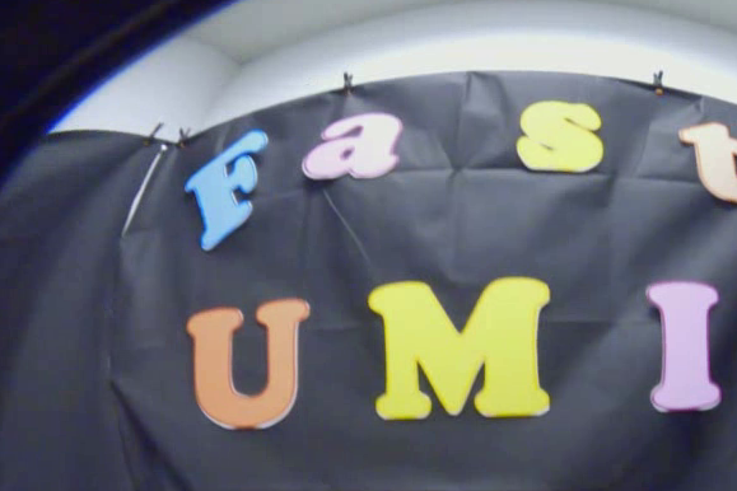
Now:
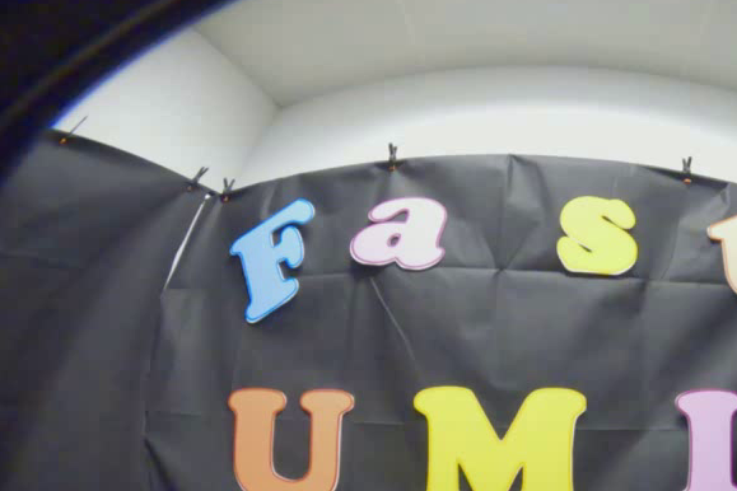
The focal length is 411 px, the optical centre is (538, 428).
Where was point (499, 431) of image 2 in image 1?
[458, 325]
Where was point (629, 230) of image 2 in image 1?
[594, 131]
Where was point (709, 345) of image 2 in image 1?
[682, 240]
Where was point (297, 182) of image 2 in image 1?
[251, 118]
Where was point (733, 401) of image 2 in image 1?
[709, 295]
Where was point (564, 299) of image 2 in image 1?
[525, 194]
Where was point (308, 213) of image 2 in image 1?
[261, 141]
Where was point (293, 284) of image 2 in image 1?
[246, 207]
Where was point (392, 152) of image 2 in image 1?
[347, 79]
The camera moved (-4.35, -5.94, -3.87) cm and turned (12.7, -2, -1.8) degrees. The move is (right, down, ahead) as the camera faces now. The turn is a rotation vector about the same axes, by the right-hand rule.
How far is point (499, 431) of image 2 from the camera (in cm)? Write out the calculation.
In image 1: (458, 325)
Lens distortion: too large to triangulate
Depth by eye ≈ 82.8 cm
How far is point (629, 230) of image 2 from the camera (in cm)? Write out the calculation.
In image 1: (594, 131)
Lens distortion: too large to triangulate
Depth by eye ≈ 88.0 cm
